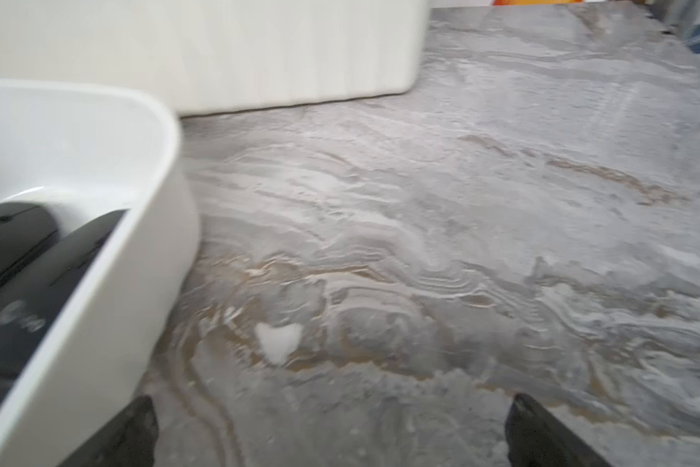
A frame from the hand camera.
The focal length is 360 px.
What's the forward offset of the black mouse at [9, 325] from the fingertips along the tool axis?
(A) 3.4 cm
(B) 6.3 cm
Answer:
A
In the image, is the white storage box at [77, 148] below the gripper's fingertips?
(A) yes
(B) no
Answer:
B
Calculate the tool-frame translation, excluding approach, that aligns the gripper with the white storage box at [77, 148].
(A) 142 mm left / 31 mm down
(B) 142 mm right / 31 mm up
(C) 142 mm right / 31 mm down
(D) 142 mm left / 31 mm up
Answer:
D
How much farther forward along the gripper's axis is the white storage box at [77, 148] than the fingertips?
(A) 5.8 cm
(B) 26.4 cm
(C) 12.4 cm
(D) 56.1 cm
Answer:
C
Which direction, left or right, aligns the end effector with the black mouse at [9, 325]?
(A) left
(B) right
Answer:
A
